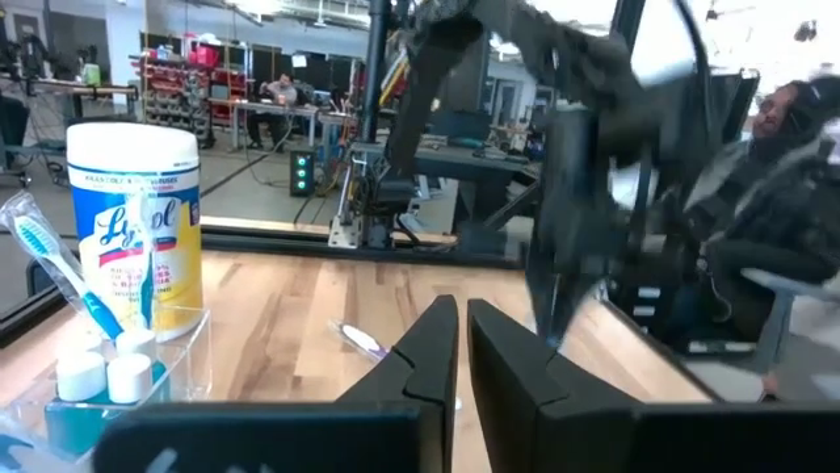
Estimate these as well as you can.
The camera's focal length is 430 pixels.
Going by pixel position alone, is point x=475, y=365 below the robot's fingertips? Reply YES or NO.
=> YES.
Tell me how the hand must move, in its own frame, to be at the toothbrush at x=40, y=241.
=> 279 millimeters left, then 45 millimeters down, then 179 millimeters forward.
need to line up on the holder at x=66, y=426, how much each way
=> 228 millimeters left, then 138 millimeters down.
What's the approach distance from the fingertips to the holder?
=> 104 millimeters.
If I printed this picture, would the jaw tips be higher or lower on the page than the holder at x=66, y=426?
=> Higher.
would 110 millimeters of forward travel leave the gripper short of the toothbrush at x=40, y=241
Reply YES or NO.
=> YES.
